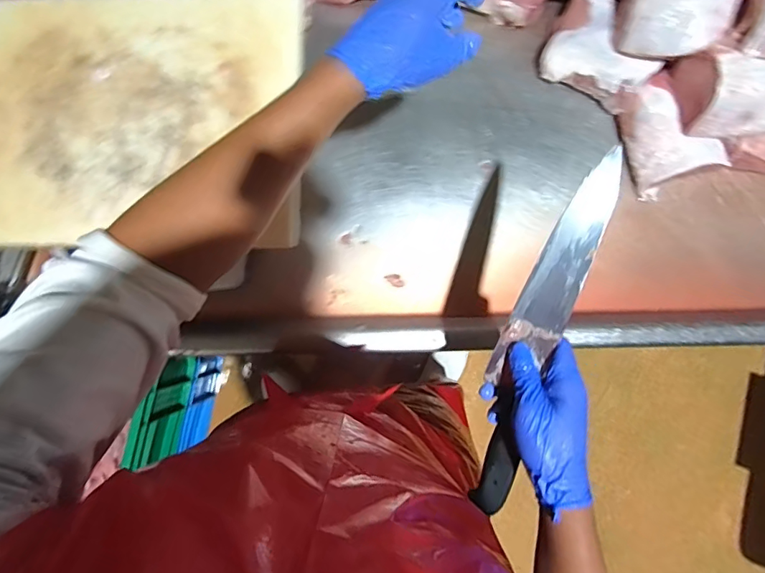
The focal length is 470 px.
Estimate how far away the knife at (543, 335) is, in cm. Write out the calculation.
Opposite edges: (616, 145), (481, 510)
Actual span parallel to the image plane ≈ 36.7 cm
Span in the image = sqrt((616 - 481)^2 + (510 - 145)^2) = 389 px
Distance = focal length * actual span / span in the image = 470 * 36.7 / 389 = 44.3 cm
